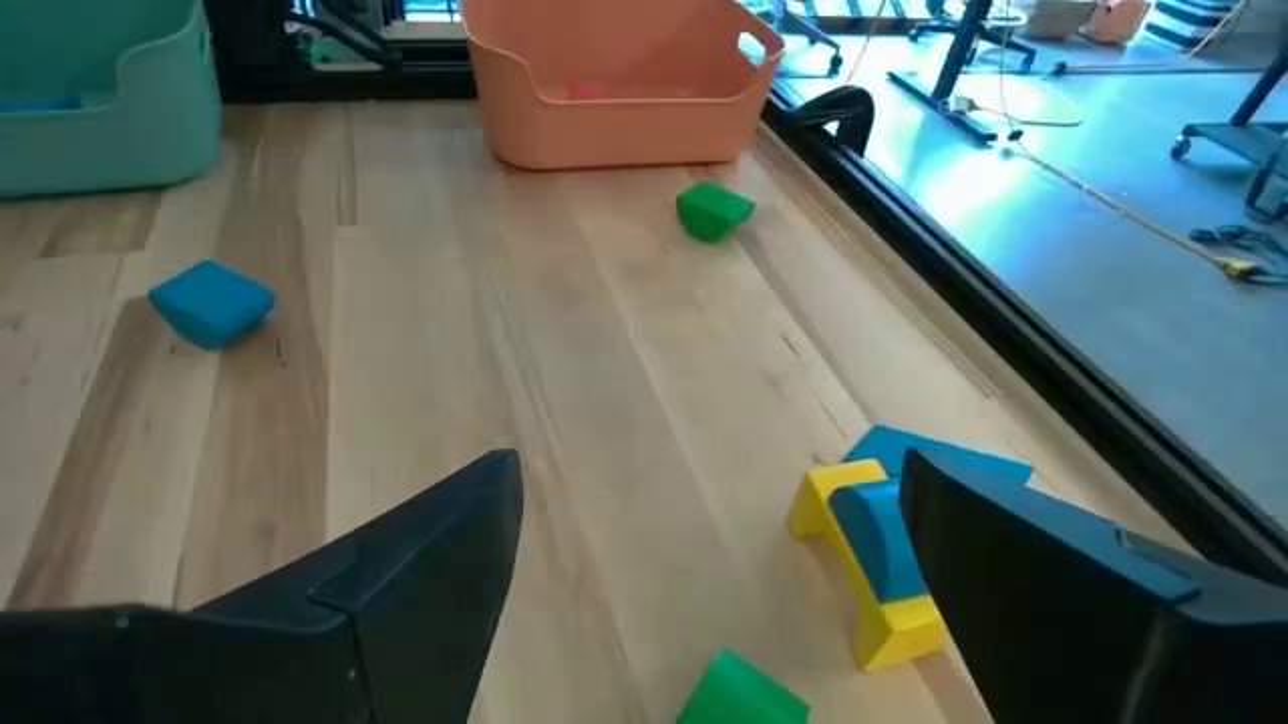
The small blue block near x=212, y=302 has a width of 34mm.
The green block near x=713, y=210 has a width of 33mm.
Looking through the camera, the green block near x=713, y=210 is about 372mm away.
